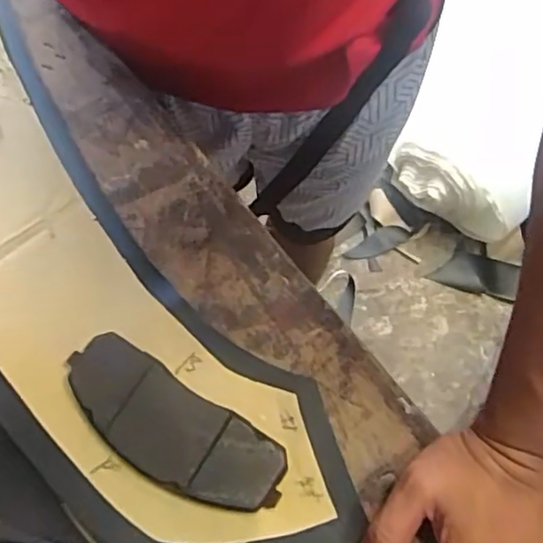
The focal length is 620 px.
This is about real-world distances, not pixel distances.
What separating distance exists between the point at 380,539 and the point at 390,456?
53mm

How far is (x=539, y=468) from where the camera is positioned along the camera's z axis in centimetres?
33.0

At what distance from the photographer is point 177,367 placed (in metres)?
0.385

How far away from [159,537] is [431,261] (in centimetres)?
110.8

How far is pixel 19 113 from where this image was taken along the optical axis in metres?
0.462

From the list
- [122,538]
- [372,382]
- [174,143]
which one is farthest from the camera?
[174,143]

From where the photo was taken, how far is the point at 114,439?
1.185 feet

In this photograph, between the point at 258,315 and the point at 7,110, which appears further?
the point at 7,110

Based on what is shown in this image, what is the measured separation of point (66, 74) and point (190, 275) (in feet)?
0.658

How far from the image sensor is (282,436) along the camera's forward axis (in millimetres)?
373

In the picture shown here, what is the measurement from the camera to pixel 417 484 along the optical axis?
1.070 feet

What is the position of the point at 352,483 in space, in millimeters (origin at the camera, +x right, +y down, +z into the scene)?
(47, 123, 363)

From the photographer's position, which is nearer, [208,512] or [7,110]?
[208,512]

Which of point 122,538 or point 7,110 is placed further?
point 7,110

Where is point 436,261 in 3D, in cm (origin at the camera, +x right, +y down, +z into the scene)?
(36.6, -2.3, 136.6)

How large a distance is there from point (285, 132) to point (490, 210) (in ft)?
2.721

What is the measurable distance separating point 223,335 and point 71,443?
11.0 centimetres

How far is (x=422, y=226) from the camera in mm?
1408

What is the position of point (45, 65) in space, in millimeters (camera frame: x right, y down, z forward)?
(-178, -163, 482)

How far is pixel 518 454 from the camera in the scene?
0.331 meters

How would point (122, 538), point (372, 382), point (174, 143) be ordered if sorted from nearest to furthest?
point (122, 538) < point (372, 382) < point (174, 143)

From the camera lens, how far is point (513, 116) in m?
1.148

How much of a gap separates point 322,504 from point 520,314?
15.5cm
